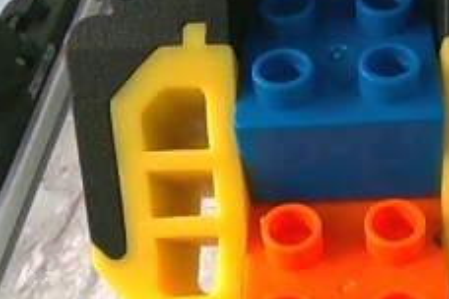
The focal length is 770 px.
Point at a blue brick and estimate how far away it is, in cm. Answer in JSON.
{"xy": [341, 87], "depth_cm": 11.8}
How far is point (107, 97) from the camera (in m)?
0.120
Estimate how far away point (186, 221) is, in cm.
12.2
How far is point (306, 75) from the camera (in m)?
0.114
